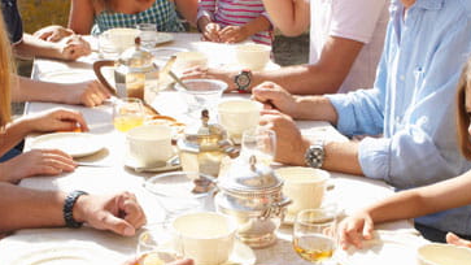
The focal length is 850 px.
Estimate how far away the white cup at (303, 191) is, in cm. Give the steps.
Edges: (278, 175), (329, 175)
True size: about 14.6 cm
Size in pixels = 329 - 278 = 51 px
Depth = focal length * true size / size in pixels = 850 * 14.6 / 51 = 243.3 cm
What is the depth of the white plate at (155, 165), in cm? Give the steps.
Edges: (124, 166), (179, 164)
True size: about 19.4 cm
Size in pixels = sqrt((179 - 124)^2 + (166 - 164)^2) = 55 px
Depth = focal length * true size / size in pixels = 850 * 19.4 / 55 = 299.8 cm
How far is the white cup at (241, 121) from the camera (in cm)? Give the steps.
Edges: (238, 97), (238, 143)
True size: about 17.0 cm
Size in pixels = 143 - 97 = 46 px
Depth = focal length * true size / size in pixels = 850 * 17.0 / 46 = 314.1 cm
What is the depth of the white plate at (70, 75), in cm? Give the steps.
Edges: (38, 76), (94, 76)
True size: about 30.1 cm
Size in pixels = 94 - 38 = 56 px
Depth = focal length * true size / size in pixels = 850 * 30.1 / 56 = 456.9 cm
